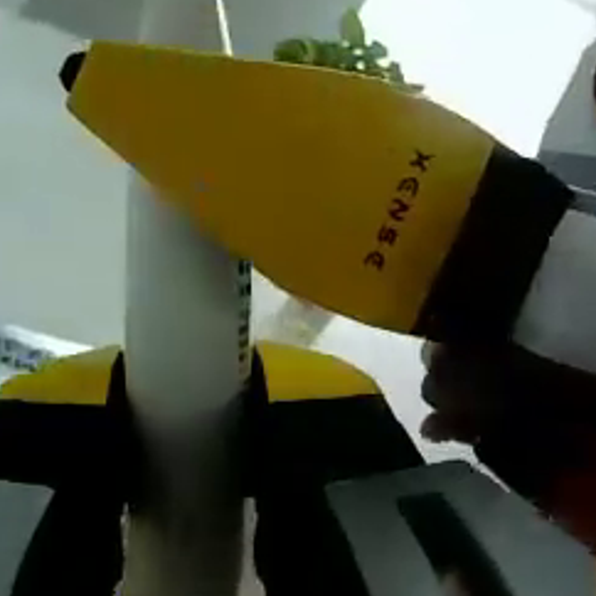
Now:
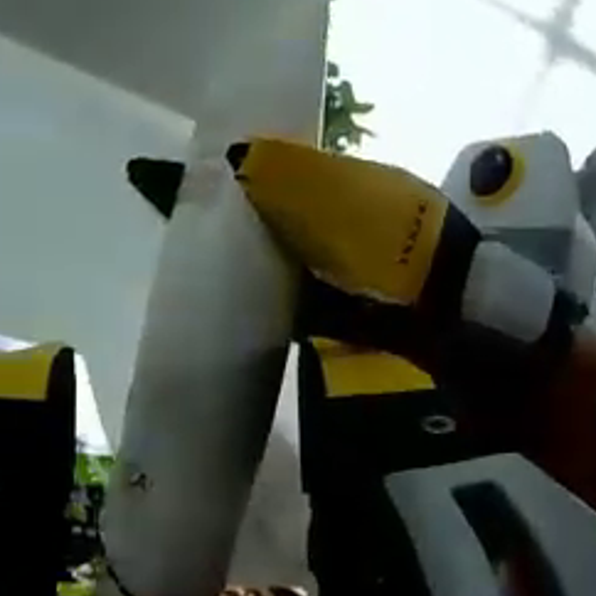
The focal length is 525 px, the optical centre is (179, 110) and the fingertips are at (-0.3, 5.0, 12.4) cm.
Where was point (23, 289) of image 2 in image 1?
[54, 284]
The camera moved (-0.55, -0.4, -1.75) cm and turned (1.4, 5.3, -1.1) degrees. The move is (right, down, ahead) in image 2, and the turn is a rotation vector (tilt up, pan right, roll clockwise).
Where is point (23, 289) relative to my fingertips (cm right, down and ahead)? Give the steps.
In image 1: (54, 284)
Lens distortion: too large to triangulate
Depth by eye ≈ 27.8 cm
Right of the camera ≈ -8.9 cm
Down from the camera ≈ 10.2 cm
From the fingertips = (right, down, depth) - fingertips = (-8.9, 10.2, 27.8) - (-0.3, 5.0, 12.4) = (-8.6, 5.2, 15.4) cm
Between the fingers? no
